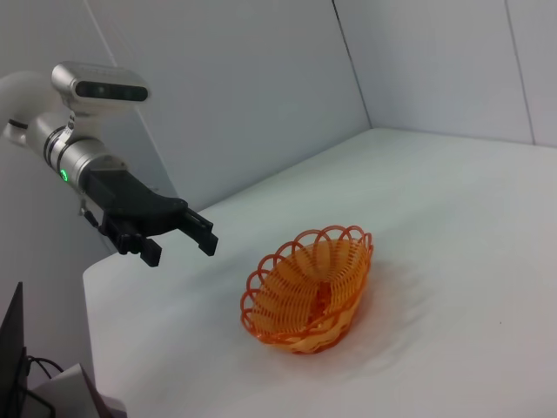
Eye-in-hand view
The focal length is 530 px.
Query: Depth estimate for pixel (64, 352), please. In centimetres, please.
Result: 131.8
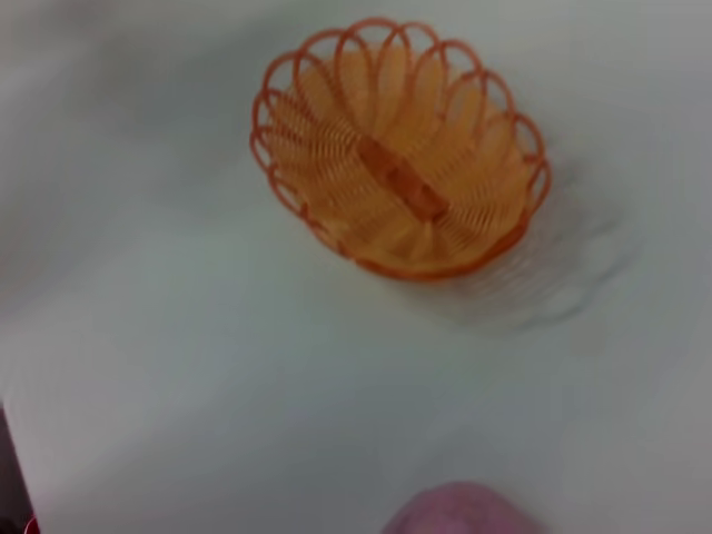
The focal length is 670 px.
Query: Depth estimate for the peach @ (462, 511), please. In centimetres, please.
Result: 33.5
